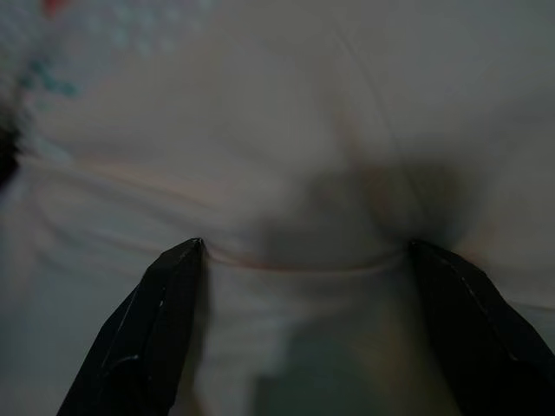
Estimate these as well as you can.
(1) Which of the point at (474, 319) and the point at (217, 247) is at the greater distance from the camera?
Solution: point at (217, 247)
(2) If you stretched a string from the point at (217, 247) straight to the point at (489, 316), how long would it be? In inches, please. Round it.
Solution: 3
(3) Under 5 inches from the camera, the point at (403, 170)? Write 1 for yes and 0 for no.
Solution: 1
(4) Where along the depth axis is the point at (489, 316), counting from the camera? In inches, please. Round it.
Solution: 3
